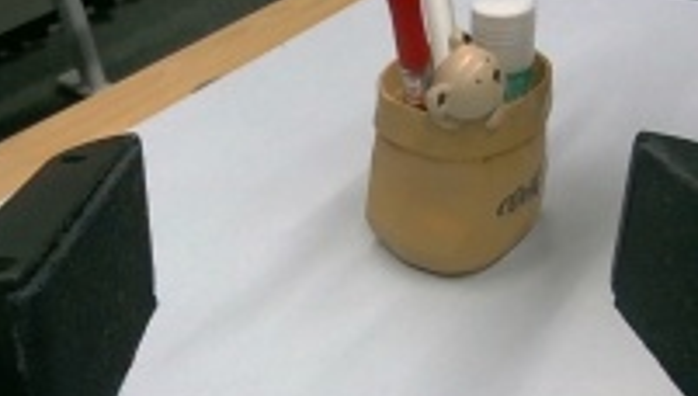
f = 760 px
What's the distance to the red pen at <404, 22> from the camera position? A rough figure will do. Around 26 cm.
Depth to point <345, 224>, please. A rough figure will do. Around 37 cm.
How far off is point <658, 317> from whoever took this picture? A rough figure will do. Around 11 cm.
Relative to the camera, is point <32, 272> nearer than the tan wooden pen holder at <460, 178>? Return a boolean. True
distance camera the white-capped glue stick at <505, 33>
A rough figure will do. Around 30 cm.
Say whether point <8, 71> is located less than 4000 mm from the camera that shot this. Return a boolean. True
